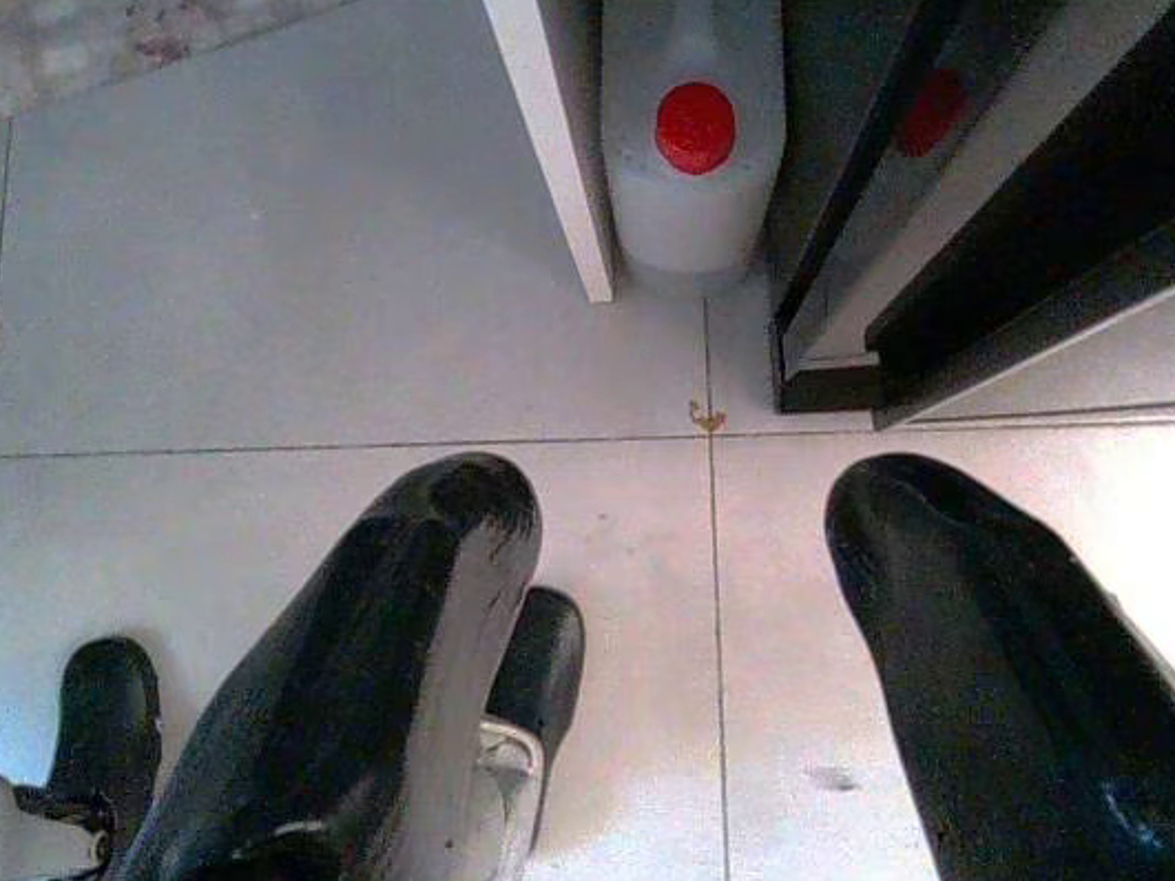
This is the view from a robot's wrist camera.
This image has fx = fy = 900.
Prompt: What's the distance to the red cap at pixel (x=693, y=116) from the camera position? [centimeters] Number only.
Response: 47.2

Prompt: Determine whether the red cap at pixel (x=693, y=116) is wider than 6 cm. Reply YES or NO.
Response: NO

